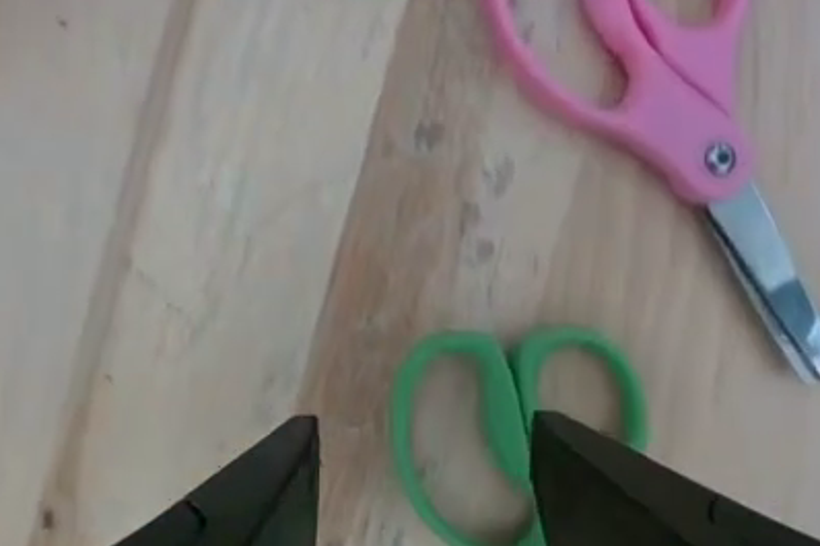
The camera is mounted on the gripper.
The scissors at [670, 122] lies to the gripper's right.
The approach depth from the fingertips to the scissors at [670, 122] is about 52 mm.
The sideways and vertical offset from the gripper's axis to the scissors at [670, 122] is 57 mm to the right and 46 mm up.
